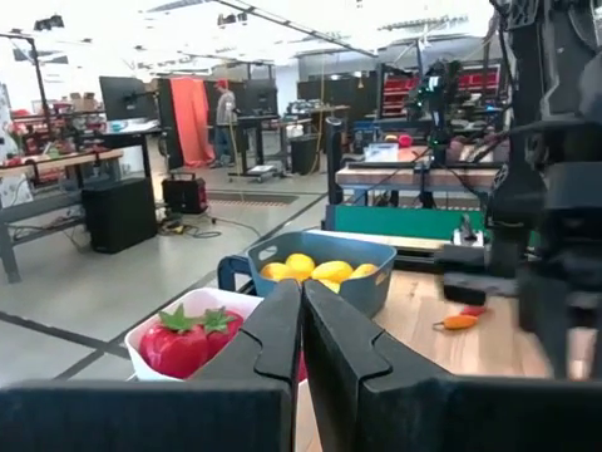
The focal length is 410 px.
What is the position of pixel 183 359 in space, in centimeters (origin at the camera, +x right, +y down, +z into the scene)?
(-11.3, 12.8, 37.9)

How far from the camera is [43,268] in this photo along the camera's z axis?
3232 millimetres

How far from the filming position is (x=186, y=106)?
5.224 m

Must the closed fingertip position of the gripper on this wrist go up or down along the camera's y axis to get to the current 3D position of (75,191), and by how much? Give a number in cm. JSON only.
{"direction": "up", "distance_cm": 34.1}

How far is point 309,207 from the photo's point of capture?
4710mm

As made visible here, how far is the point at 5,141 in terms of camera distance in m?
3.263

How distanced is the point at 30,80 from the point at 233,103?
2.431m

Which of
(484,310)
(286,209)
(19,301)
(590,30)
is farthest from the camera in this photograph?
(286,209)

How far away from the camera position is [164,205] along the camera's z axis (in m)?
4.620

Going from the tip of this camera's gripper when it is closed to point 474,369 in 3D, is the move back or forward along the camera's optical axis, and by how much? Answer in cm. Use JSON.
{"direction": "forward", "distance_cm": 35.4}

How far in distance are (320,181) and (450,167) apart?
4.235 meters

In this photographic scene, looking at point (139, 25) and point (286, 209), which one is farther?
point (139, 25)

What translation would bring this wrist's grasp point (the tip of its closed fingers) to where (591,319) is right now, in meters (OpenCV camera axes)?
(0.181, 0.039, 0.159)

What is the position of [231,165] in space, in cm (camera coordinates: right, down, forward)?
(-101.8, -88.1, 583.3)

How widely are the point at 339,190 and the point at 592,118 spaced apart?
1787 mm

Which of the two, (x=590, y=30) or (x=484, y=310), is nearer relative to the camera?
(x=590, y=30)

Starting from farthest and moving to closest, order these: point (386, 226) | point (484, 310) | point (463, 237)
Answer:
point (386, 226), point (463, 237), point (484, 310)

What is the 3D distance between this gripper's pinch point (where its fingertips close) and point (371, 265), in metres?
0.521

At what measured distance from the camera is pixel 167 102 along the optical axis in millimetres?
5005

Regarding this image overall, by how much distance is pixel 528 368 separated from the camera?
0.463m

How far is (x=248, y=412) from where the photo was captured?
34mm

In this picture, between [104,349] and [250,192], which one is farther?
[250,192]

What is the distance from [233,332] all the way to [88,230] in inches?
145.49

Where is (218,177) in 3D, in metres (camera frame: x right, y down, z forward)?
(-1.186, -0.692, 5.756)

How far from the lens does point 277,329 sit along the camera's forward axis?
0.245 ft

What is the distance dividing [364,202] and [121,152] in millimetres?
2694

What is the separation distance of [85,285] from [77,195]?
1.084 m
